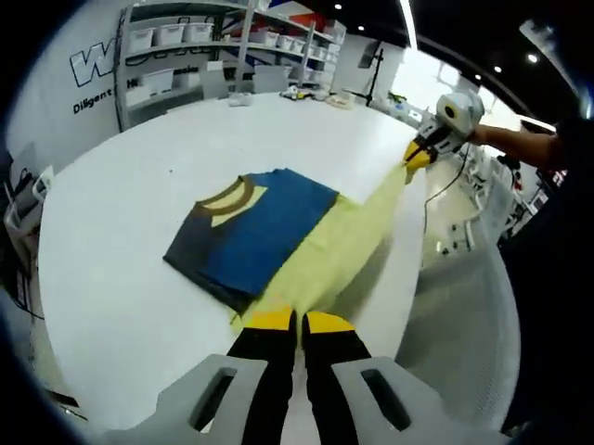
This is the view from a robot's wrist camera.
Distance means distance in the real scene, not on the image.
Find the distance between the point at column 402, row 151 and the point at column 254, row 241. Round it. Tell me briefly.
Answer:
It comes to 0.85 m.
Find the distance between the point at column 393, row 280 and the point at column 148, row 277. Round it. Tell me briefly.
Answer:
It comes to 0.40 m.
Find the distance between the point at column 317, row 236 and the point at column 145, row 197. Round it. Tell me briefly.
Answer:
It comes to 0.38 m.
